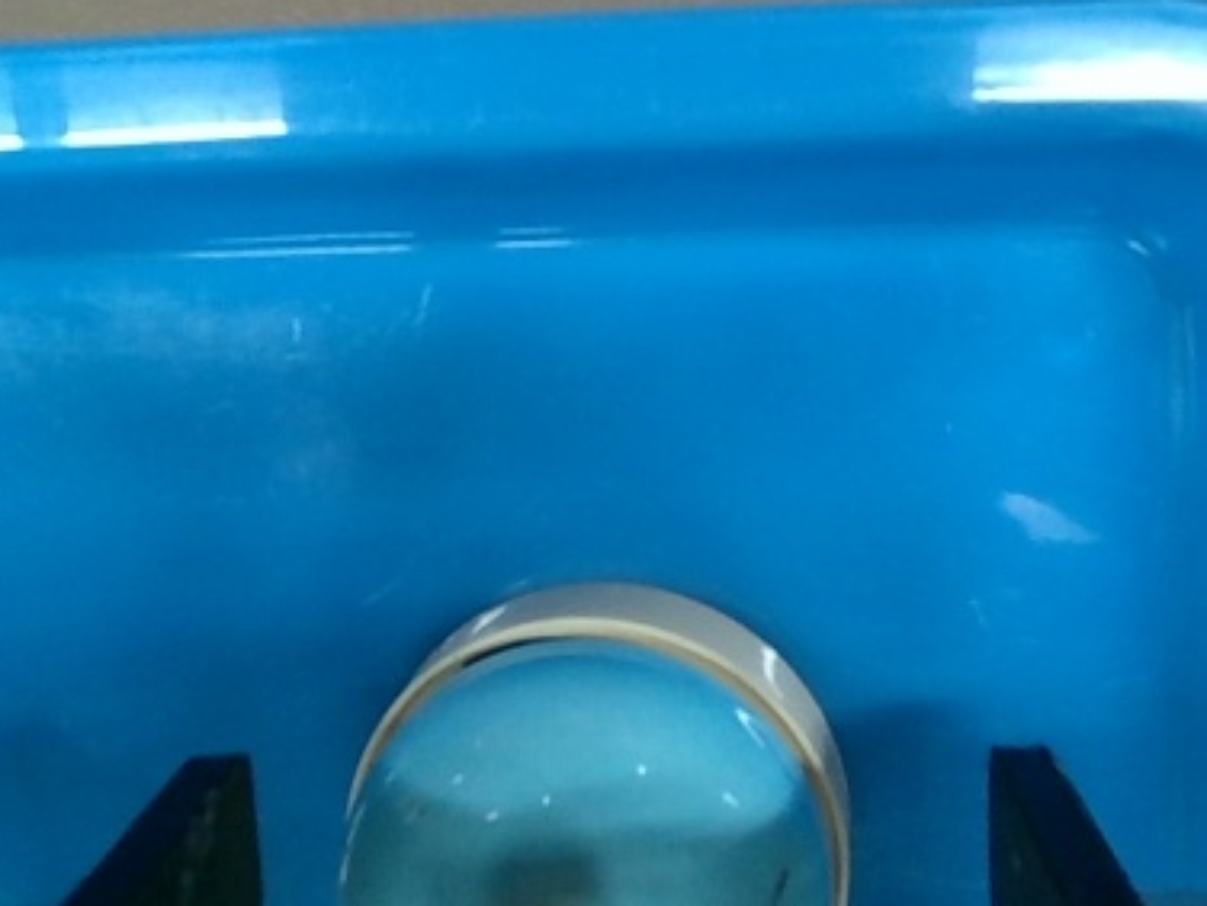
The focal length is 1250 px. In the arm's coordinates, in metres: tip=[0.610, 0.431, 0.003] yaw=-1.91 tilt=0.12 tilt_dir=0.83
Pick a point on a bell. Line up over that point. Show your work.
Bell: at (595, 843)
Where the gripper would land: (622, 772)
Error right in the picture ≈ 0.002 m
Error up in the picture ≈ 0.005 m, ignoring height (the point only appears below the landing spot because of the viewpoint)
Picture right, in the arm's axes = (cos(yaw), sin(yaw)) = (cos(-1.91), sin(-1.91)) = (-0.333, -0.943)
Picture up, in the arm's axes = (-sin(yaw), cos(yaw)) = (0.943, -0.333)
Move = error right × picture right + error up × picture up = 0.002 × (-0.333, -0.943) + 0.005 × (0.943, -0.333) = (0.004, -0.004) m
New position = tip + move = (0.610, 0.431) + (0.004, -0.004) = (0.614, 0.427) m
Length of the move = √(0.004² + (-0.004)²) = 0.006 m
Lined up before moving (within 0.02 m)? 0.006 < 0.02, so yes
